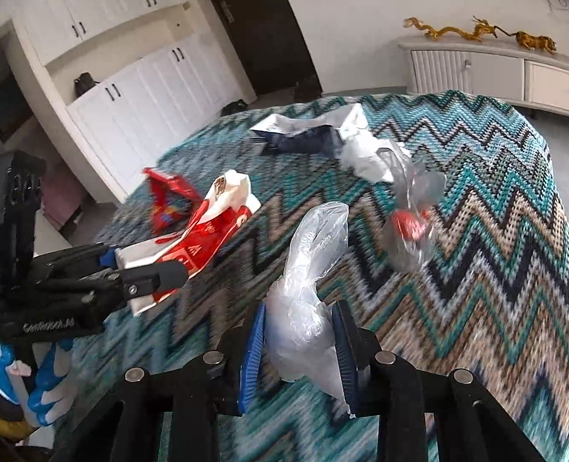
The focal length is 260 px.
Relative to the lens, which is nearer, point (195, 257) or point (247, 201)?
point (195, 257)

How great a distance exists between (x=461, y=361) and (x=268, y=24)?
260.2 centimetres

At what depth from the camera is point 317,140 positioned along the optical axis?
0.265 metres

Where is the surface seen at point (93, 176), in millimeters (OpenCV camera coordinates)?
(-1450, -427, 1572)

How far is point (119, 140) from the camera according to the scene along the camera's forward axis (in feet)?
5.091

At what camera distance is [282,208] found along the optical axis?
0.768 feet

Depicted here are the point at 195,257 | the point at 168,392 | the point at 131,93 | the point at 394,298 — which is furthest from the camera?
the point at 131,93

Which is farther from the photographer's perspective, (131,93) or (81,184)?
(81,184)

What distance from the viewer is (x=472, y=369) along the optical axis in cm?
9.2

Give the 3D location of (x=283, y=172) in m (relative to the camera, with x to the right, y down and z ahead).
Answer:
(-0.002, -0.063, 0.280)

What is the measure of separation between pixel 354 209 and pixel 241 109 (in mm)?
2445

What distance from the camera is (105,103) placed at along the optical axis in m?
1.371

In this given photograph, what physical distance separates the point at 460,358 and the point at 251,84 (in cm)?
289.1

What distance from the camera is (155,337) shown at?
186 mm

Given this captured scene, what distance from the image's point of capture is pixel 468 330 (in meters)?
0.106

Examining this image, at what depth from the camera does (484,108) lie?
23.3cm

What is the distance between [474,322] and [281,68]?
2.607 meters
